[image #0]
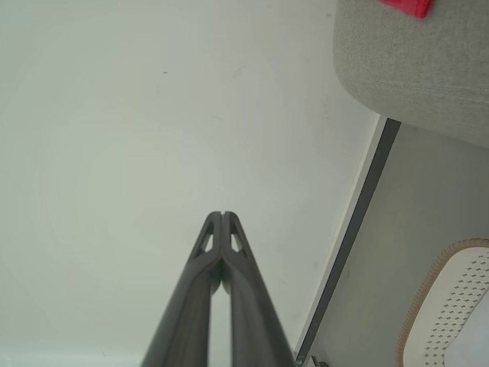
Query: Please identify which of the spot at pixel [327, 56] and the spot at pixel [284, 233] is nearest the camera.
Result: The spot at pixel [327, 56].
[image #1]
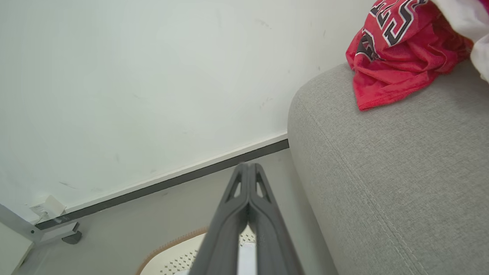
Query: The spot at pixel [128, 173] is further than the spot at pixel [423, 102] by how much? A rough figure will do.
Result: ~59 centimeters.
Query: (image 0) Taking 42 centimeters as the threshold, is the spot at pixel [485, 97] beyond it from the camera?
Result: No.
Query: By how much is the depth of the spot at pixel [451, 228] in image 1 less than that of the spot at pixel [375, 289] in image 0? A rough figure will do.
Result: 56 centimeters.
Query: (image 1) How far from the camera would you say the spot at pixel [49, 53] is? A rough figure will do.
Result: ~60 centimeters.
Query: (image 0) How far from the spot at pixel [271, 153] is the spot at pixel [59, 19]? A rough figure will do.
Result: ~55 centimeters.
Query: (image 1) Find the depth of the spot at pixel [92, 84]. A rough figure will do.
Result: ~65 centimeters.
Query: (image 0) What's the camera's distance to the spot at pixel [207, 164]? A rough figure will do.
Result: ~65 centimeters.
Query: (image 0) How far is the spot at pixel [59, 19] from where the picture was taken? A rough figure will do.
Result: ~50 centimeters.
